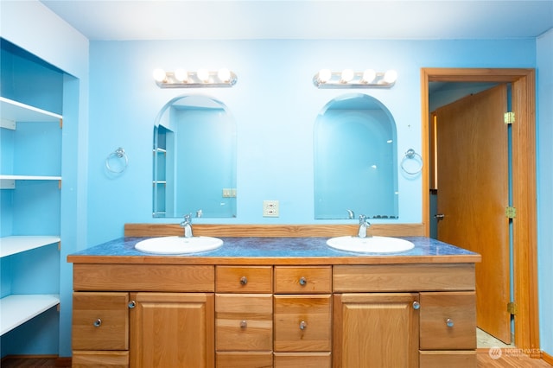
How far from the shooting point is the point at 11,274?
5.44ft

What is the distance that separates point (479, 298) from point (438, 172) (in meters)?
1.09

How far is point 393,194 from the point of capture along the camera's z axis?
1701 millimetres

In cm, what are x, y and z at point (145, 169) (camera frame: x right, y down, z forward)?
(-87, -9, 168)

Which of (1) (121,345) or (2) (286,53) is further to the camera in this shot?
(2) (286,53)

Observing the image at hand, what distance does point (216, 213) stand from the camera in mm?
1695

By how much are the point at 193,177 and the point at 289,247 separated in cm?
82

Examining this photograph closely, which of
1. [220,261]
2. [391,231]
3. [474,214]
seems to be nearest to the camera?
[220,261]

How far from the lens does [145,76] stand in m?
1.69

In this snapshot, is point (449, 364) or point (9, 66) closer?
point (449, 364)

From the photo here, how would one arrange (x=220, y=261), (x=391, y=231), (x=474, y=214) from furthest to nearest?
1. (x=474, y=214)
2. (x=391, y=231)
3. (x=220, y=261)

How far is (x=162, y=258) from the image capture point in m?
1.17

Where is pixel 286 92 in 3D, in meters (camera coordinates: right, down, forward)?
(0.07, -0.61, 1.67)

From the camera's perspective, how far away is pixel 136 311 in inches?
46.7

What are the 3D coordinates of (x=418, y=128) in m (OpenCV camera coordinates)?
(0.94, -0.37, 1.68)

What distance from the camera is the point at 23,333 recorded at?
1.63 metres

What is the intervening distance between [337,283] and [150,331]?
2.96ft

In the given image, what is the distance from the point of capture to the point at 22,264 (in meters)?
1.66

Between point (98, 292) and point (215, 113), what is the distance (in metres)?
1.19

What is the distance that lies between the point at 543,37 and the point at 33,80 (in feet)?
11.1

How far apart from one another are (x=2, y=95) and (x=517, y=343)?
12.3 ft

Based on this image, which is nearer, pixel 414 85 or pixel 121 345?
pixel 121 345

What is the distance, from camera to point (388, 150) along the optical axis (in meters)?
1.71
